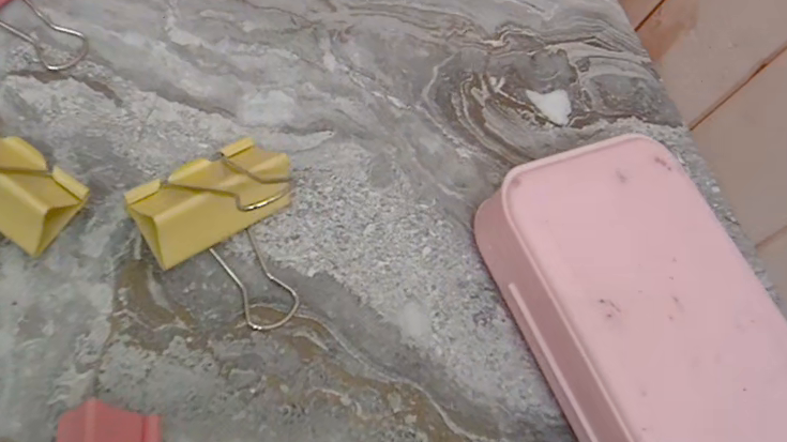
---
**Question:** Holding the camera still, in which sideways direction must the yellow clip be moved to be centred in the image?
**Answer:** right

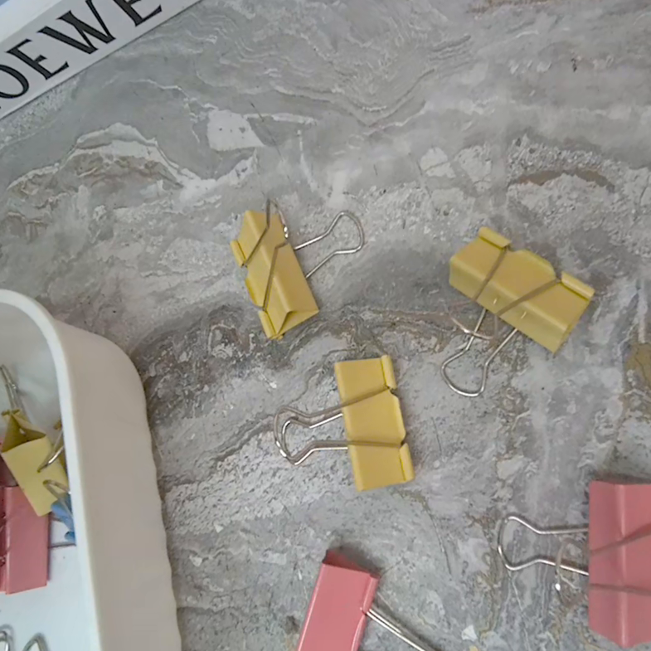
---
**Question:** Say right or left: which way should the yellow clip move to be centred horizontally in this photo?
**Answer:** left

